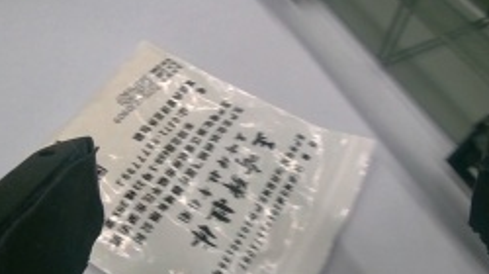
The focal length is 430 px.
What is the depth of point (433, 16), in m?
0.130
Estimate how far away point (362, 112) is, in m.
0.158
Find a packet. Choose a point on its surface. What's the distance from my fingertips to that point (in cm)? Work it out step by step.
Where the fingertips would meet: pixel (281, 152), depth: about 11.2 cm
Packet: pixel (229, 181), depth: about 13.9 cm
Ahead = object depth - fingertip depth = 13.9 - 11.2 = 2.7 cm
Right of the fingertips: about -1.5 cm
Down from the fingertips: about 1.1 cm
Total distance = sqrt(ahead^2 + right^2 + down^2) = sqrt(2.7^2 + (-1.5)^2 + 1.1^2) = 3.3 cm
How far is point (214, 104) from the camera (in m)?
0.157
